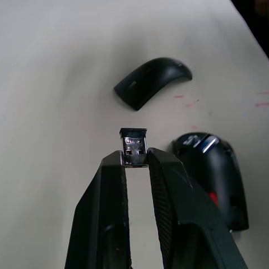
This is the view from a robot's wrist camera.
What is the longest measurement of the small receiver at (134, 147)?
0.018 metres

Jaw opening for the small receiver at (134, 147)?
0.010 metres

